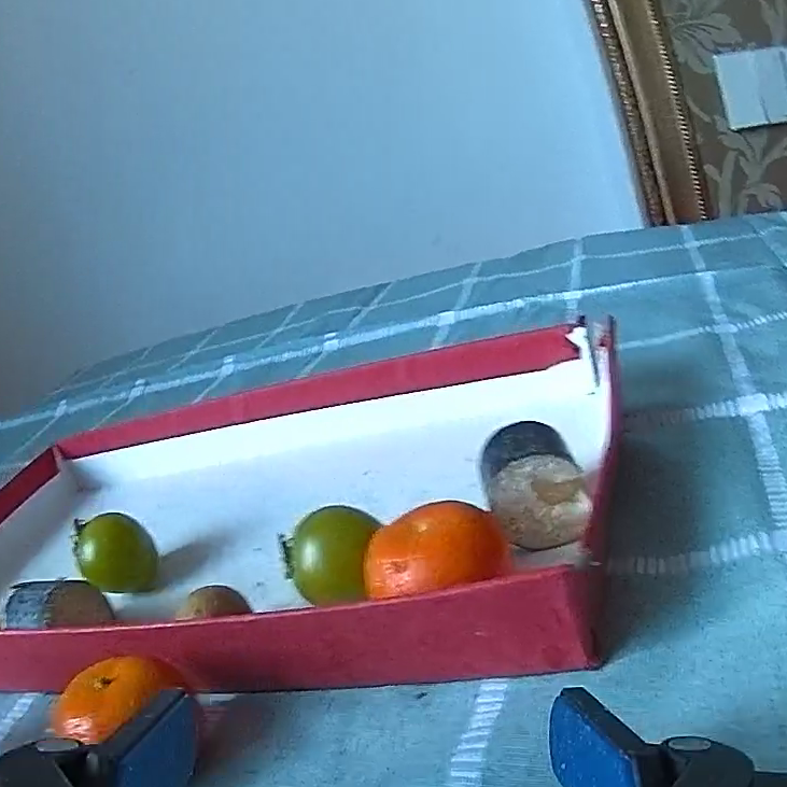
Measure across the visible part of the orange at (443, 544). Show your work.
Physical size: about 4.1 cm
Edge pixels: (364, 561), (502, 532)
Size in the image = sqrt((502 - 364)^2 + (561 - 532)^2) = 141 px
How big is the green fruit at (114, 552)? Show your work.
Physical size: about 3.3 cm
Edge pixels: (74, 552), (156, 552)
Size in the image = 156 - 74 = 82 px
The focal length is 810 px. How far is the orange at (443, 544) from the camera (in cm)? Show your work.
Depth = focal length * physical size / size in the image = 810 * 4.1 / 141 = 23.6 cm
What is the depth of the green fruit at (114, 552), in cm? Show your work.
Depth = focal length * physical size / size in the image = 810 * 3.3 / 82 = 32.6 cm
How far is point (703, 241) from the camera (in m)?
0.555
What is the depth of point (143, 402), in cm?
61.4
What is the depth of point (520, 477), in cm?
25.3
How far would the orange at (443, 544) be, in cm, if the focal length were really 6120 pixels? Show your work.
Depth = focal length * physical size / size in the image = 6120 * 4.1 / 141 = 178.0 cm
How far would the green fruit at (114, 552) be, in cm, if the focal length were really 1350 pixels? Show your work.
Depth = focal length * physical size / size in the image = 1350 * 3.3 / 82 = 54.3 cm
